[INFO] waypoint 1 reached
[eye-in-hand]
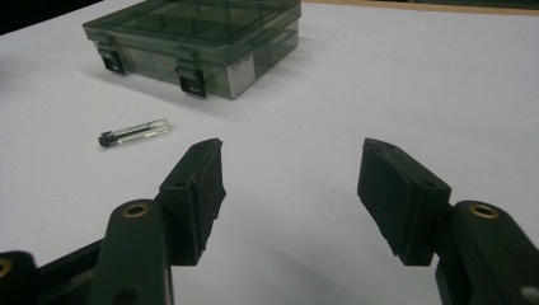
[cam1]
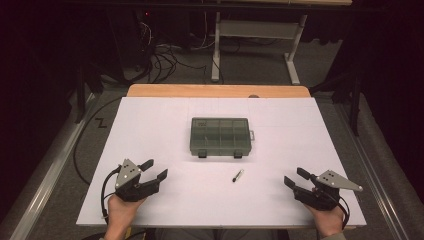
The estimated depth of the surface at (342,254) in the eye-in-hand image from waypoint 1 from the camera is 13 centimetres.
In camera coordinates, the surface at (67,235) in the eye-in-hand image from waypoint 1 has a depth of 16 centimetres.
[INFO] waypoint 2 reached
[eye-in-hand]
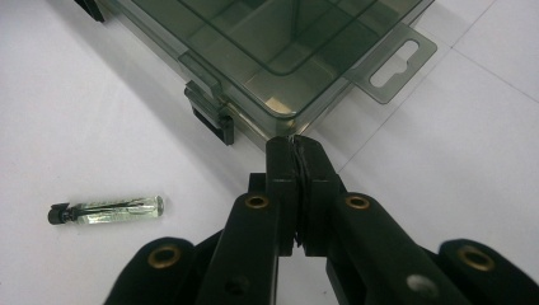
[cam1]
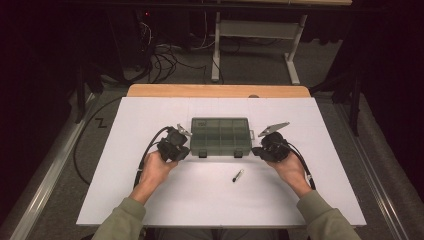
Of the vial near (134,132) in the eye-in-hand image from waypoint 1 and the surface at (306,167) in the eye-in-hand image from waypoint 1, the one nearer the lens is the surface at (306,167) in the eye-in-hand image from waypoint 1.
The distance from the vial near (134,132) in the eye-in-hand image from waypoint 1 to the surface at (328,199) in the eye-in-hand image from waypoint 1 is 15 centimetres.
